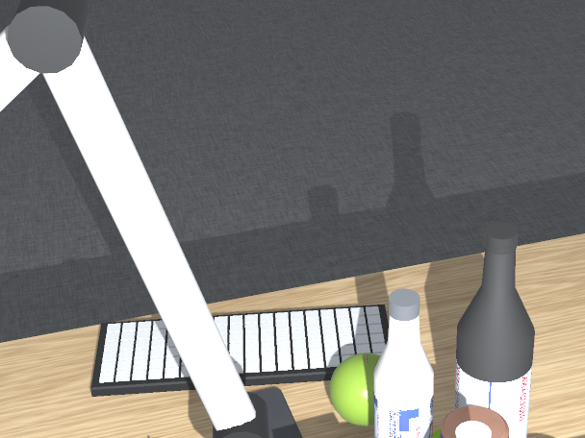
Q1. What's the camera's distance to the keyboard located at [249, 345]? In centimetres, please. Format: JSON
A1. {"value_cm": 141}

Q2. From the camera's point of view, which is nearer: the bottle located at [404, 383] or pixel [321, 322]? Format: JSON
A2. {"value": "bottle located at [404, 383]"}

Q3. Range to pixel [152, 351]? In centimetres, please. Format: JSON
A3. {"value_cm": 141}

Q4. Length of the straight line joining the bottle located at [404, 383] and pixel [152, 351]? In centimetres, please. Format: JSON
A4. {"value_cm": 39}

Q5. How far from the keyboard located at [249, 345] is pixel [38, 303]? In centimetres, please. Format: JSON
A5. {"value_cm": 139}

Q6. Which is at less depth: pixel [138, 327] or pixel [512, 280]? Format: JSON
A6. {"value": "pixel [512, 280]"}

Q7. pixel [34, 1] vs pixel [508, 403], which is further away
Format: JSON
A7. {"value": "pixel [508, 403]"}

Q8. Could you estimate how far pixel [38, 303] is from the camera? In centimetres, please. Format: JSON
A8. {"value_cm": 269}

